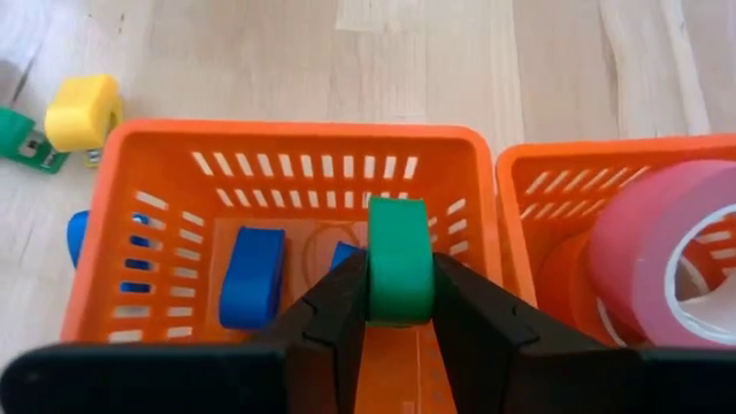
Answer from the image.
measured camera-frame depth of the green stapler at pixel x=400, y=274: 9.8 cm.
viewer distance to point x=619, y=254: 11.2 cm.
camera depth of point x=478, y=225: 10.7 cm.
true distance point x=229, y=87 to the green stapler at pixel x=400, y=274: 13.2 cm.
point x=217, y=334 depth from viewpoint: 14.7 cm.
